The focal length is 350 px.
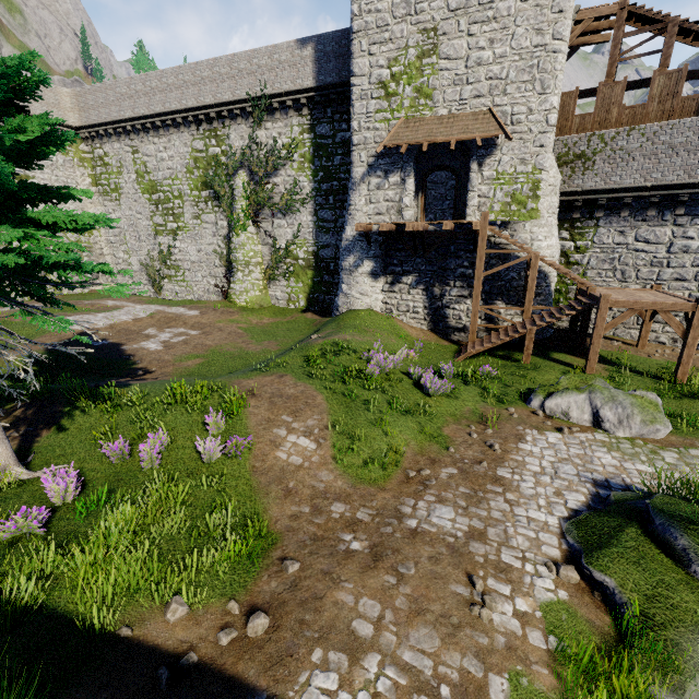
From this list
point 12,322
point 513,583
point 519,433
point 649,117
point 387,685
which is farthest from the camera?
point 12,322

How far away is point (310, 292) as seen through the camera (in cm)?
2558

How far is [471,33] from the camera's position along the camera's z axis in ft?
51.8

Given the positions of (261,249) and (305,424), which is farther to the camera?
(261,249)

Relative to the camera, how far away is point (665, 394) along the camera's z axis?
1263 cm

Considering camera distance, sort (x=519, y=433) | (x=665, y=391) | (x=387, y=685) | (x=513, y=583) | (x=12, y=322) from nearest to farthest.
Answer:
(x=387, y=685) < (x=513, y=583) < (x=519, y=433) < (x=665, y=391) < (x=12, y=322)

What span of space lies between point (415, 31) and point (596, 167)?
35.5 feet

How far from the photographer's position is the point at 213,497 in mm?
7406

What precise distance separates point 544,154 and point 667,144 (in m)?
5.06

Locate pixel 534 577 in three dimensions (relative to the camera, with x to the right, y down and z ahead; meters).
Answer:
(3.18, 3.91, 6.00)

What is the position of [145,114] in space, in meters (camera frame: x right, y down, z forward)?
(-14.93, -17.26, 25.62)

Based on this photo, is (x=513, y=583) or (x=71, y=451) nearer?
(x=513, y=583)

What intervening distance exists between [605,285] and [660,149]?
20.4 feet

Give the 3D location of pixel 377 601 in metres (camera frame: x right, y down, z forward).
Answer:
(0.42, 3.80, 5.27)

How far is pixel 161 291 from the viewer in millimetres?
29312

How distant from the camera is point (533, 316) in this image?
634 inches

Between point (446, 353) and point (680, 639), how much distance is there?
43.7 ft

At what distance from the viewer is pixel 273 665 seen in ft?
14.3

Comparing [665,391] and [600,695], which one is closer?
[600,695]

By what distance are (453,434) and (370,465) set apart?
10.7 feet

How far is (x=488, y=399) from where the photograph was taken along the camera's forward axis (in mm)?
12227

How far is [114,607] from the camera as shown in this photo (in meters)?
4.61

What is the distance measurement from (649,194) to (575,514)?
16.4m
